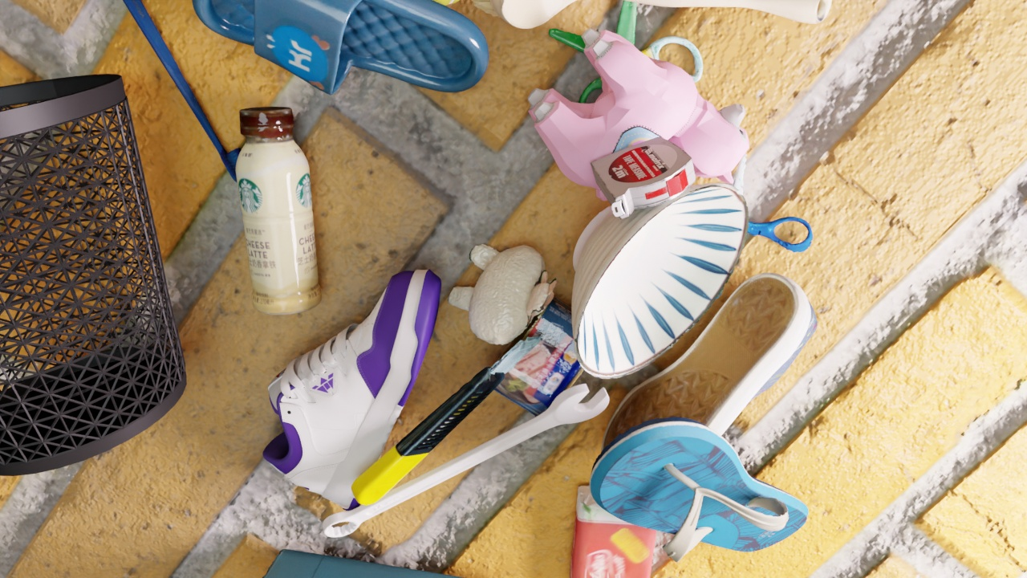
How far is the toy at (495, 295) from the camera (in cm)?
60.3
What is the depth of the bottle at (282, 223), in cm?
59.3
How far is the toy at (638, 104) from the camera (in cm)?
55.8
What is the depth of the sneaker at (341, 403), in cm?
62.5
